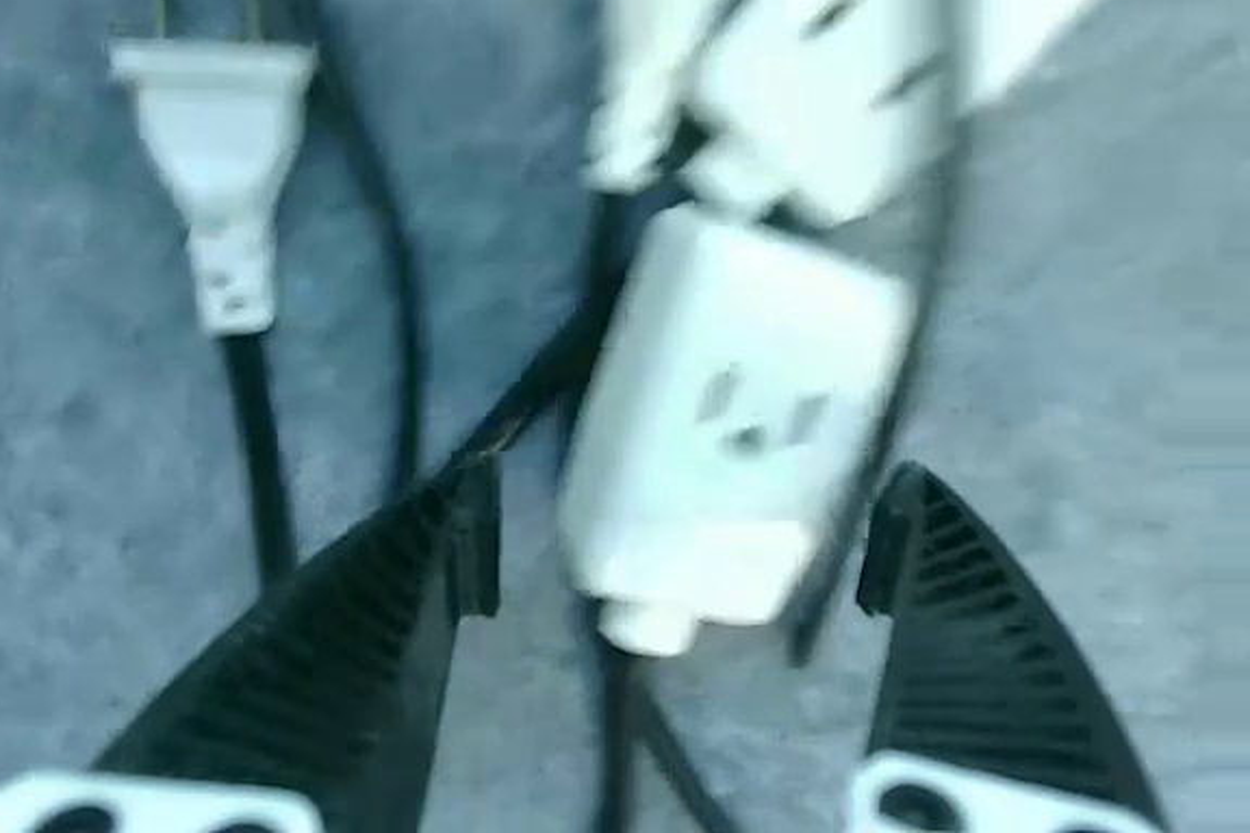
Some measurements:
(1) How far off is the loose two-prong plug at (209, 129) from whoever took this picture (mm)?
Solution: Approx. 124 mm
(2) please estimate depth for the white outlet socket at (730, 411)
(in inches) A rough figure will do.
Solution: Approx. 4 in
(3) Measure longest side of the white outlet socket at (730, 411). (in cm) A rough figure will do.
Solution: Approx. 6 cm
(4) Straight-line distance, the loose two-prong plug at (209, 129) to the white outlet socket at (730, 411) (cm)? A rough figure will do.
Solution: Approx. 7 cm
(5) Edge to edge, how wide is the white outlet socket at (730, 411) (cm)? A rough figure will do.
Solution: Approx. 3 cm
